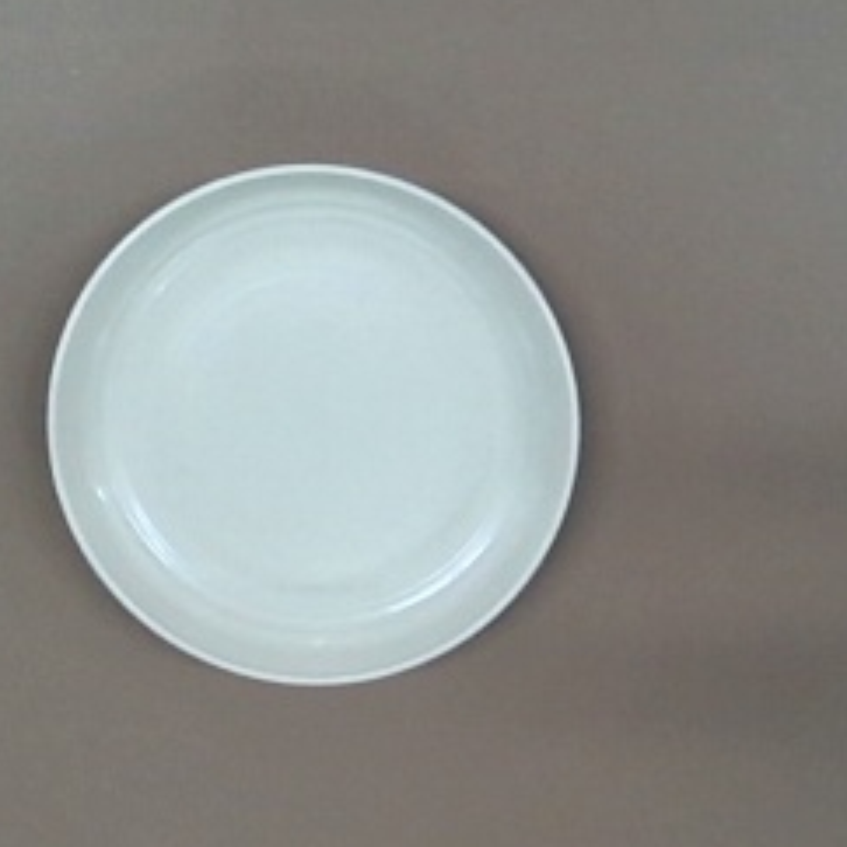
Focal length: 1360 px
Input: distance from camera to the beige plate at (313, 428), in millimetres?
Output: 525 mm
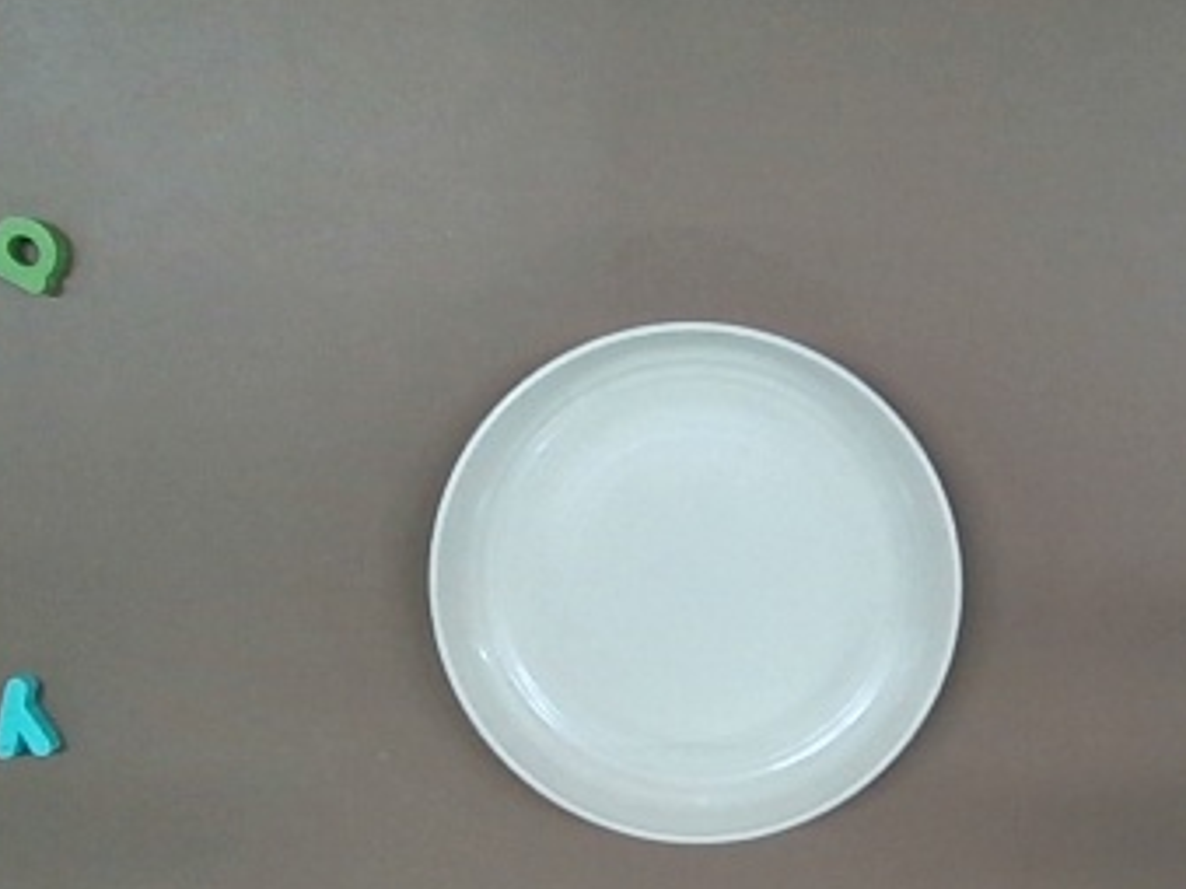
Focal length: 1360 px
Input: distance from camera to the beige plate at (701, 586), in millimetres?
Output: 525 mm
